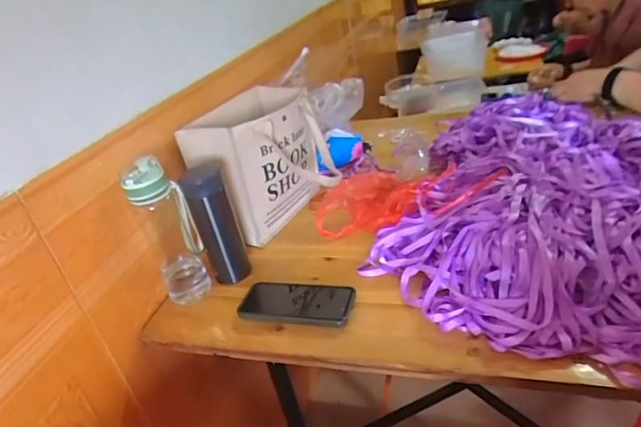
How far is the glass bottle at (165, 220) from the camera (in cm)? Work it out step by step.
Edge pixels: (137, 158), (198, 300)
Real size ≈ 23.5 cm
Size in pixels = √((198 - 137)² + (300 - 158)²) = 155 px
Focal length ≈ 460 px
Depth = focal length · real size / size in pixels = 460 · 23.5 / 155 = 69.7 cm
